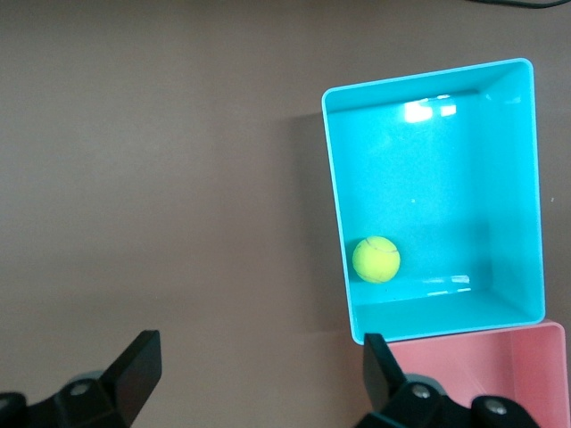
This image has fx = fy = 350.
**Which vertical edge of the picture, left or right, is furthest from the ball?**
left

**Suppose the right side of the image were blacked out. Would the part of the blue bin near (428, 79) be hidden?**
yes

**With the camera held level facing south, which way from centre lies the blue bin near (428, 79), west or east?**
west

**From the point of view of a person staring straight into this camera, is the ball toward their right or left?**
left

